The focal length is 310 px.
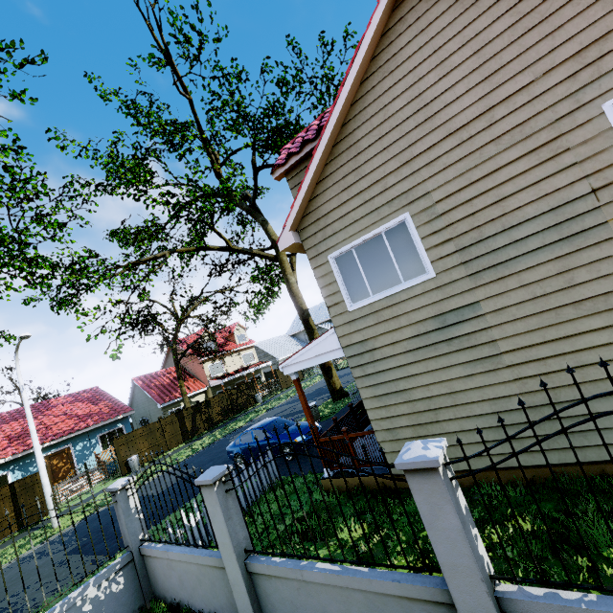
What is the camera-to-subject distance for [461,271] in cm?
570

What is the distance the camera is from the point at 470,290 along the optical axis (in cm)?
565

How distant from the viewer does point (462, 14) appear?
532 cm

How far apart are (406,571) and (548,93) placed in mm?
7684

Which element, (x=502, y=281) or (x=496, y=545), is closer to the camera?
(x=496, y=545)

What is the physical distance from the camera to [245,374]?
111ft

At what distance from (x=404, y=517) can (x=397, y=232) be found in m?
5.56

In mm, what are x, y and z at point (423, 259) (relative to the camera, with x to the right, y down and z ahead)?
(2312, -934, 6039)

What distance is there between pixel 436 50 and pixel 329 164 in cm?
271

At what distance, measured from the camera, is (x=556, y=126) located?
4.80 metres

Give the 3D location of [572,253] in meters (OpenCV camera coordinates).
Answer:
(4.20, -0.84, 4.84)

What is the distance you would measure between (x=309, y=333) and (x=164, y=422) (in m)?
13.8

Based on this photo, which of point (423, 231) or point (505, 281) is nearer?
point (505, 281)

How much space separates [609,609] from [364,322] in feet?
16.4

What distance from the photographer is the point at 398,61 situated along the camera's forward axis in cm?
593

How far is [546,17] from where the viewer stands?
4.74 m

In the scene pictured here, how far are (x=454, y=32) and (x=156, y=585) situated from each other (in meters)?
11.8

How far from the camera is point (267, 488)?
9.33m

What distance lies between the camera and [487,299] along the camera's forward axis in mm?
5523

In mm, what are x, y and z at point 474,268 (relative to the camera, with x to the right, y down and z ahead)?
(3057, -688, 5574)

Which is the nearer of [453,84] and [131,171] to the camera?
[453,84]

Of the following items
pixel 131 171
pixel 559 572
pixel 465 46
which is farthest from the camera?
pixel 131 171

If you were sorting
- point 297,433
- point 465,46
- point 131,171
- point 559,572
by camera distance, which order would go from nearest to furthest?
point 559,572
point 465,46
point 297,433
point 131,171
